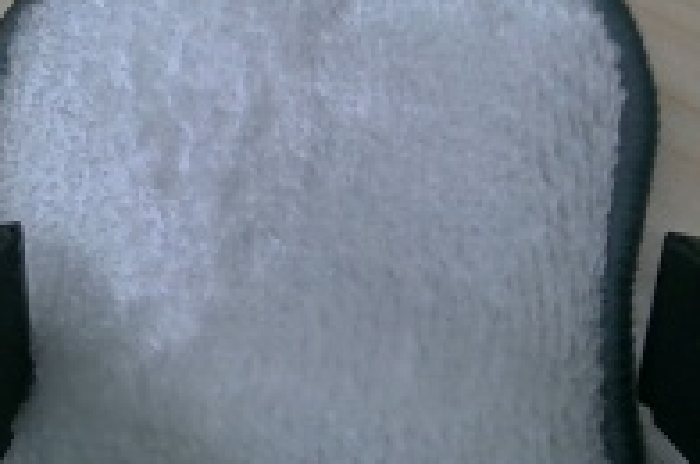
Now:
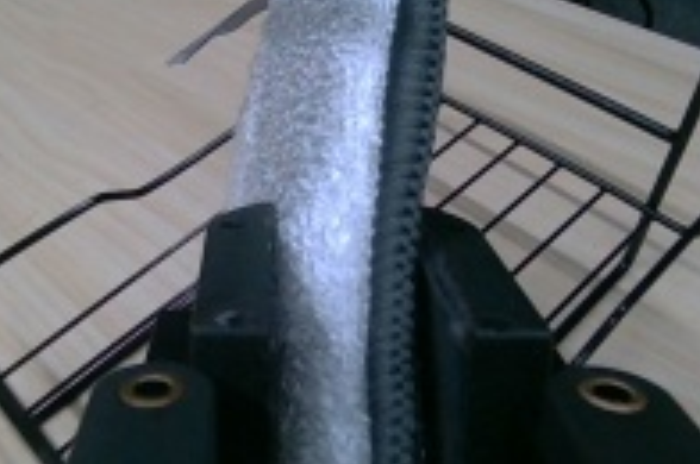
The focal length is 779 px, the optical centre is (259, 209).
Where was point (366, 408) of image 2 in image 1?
moved
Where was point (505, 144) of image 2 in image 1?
out of view
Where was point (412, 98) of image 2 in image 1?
moved
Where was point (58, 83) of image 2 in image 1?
out of view
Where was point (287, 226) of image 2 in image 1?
moved
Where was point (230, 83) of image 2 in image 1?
out of view
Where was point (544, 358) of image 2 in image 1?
on the gripper
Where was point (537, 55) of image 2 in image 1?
out of view
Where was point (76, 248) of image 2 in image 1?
out of view
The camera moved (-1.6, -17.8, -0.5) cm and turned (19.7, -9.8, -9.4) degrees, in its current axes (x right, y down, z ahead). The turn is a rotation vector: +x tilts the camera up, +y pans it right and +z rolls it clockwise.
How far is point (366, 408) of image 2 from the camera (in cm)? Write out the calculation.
Match in image 1: it moved, so can't triangulate
Estimated depth ≈ 8.1 cm
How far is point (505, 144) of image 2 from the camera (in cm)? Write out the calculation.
Match in image 1: out of view, so can't triangulate
Estimated depth ≈ 33.2 cm
